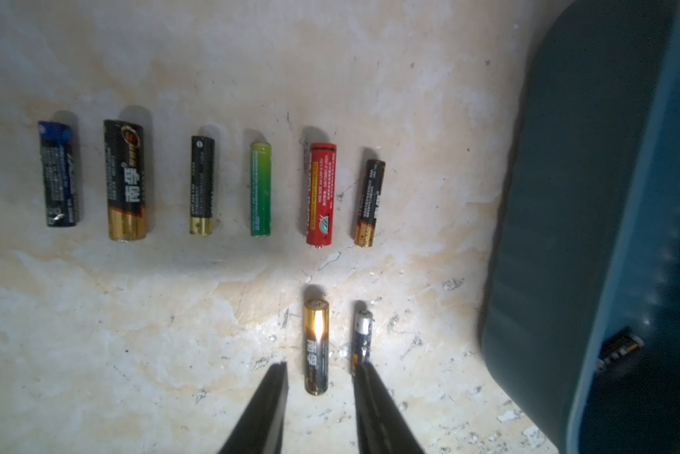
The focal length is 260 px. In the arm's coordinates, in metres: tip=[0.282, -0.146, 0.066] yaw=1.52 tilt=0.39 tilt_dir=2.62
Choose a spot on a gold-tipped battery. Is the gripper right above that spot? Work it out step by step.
Gold-tipped battery: pixel (316, 337)
Spot straight below the gripper: (313, 320)
Offset right in the image ≈ 0.000 m
Offset up in the image ≈ -0.008 m
Image right, in the arm's axes = (cos(yaw), sin(yaw)) = (cos(1.52), sin(1.52)) = (0.051, 0.999)
Image up, in the arm's axes = (-sin(yaw), cos(yaw)) = (-0.999, 0.051)
Move = offset right * image right + offset up * image up = 0.000 * (0.051, 0.999) + (-0.008) * (-0.999, 0.051) = (0.008, 0.000) m
Goal = tip + move = (0.282, -0.146) + (0.008, 0.000) = (0.290, -0.146) m
Distance to move = sqrt(0.008^2 + 0.000^2) = 0.008 m
Lined up (within 0.02 m)? 0.008 < 0.02, so yes
